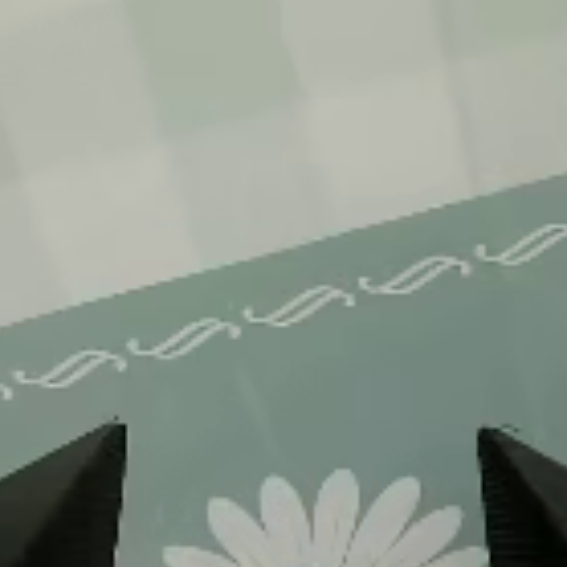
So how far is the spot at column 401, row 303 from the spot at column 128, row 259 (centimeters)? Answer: 8.1 centimeters
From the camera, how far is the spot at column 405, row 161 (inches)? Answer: 10.9 inches
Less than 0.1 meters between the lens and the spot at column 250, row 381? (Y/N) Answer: N
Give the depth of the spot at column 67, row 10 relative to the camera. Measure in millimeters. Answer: 257 millimeters
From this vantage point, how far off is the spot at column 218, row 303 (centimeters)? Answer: 28.8 centimeters
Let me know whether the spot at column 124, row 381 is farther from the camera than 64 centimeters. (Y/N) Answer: N
